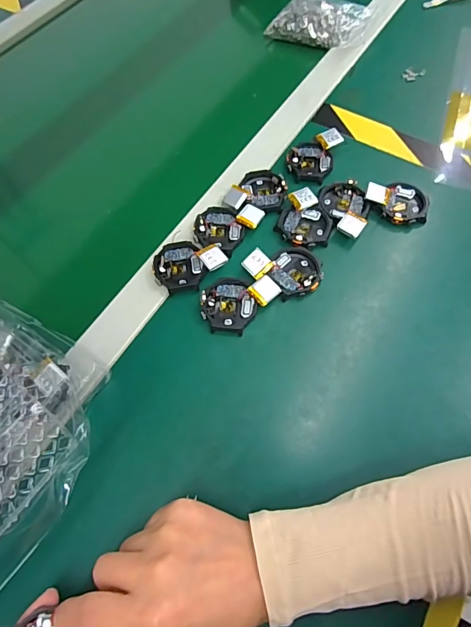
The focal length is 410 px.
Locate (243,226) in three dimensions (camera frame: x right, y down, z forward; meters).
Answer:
(0.008, -0.085, 0.395)

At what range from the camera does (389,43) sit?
0.54 metres

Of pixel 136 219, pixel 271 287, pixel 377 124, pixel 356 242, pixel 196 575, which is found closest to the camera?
pixel 196 575

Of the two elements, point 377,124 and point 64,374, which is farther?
point 377,124

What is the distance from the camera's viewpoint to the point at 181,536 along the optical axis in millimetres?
235

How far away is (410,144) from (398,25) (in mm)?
241

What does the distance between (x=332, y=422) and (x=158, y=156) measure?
0.78m

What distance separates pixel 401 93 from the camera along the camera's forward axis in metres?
0.49

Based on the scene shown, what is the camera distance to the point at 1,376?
30.6 centimetres

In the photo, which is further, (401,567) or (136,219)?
(136,219)

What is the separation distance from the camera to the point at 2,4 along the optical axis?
25.01 inches

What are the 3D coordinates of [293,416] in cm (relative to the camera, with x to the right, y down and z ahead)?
(4.5, 8.0, 32.2)

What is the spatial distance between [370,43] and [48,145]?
0.59m

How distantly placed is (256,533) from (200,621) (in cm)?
5.4

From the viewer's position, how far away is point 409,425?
315mm

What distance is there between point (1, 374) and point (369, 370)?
0.943 feet

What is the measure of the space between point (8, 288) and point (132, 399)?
17.63 inches

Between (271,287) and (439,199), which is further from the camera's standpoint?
(439,199)

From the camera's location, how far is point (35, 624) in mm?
244

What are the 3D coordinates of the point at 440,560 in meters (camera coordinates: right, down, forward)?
(0.117, 0.141, 0.237)

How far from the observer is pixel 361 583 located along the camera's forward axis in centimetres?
23.6

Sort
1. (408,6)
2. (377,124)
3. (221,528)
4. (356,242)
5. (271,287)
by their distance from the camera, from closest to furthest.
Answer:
(221,528) < (271,287) < (356,242) < (377,124) < (408,6)

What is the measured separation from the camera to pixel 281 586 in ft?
0.76
